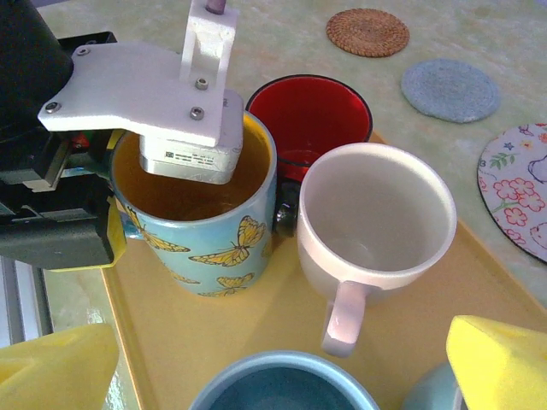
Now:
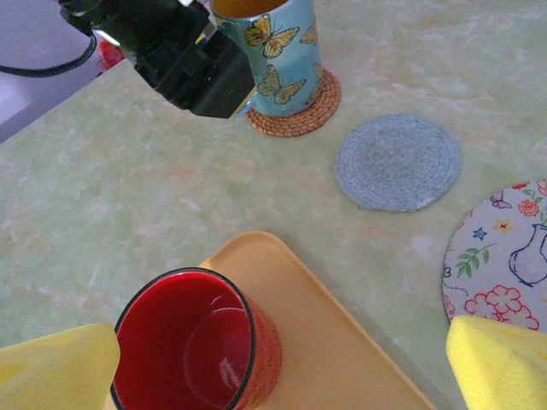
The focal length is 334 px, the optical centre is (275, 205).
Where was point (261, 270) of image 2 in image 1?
hidden
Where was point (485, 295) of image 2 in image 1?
[508, 182]
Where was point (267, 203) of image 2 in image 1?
hidden
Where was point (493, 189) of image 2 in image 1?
[521, 122]
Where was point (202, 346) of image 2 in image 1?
hidden
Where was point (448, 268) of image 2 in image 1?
[483, 161]
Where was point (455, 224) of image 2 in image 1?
[490, 137]
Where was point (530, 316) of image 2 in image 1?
[539, 199]
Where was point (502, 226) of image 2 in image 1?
[526, 145]
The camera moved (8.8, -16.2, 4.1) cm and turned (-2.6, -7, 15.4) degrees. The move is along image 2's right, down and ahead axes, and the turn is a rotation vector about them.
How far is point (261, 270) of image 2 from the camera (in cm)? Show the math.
Same point in image 1: hidden, so can't triangulate
Depth ≈ 28.2 cm
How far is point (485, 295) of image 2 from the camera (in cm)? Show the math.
Same point in image 1: (508, 182)
Lens distortion: small
With the camera's turn undone = (508, 182) rotated by (2.6, 7, -15.4) degrees = (558, 90)
Shift in y = 90 - 295 = -205 px
Pixels from centre = 90 - 205 = -115 px
Depth = (focal length × move down - pixels from centre × move ahead) / shift = (334 × (-16.2) - (-115) × 4.1) / (-205) = (-5410.8 - (-471.5)) / (-205) = -4939.3 / (-205) = 24.1 cm
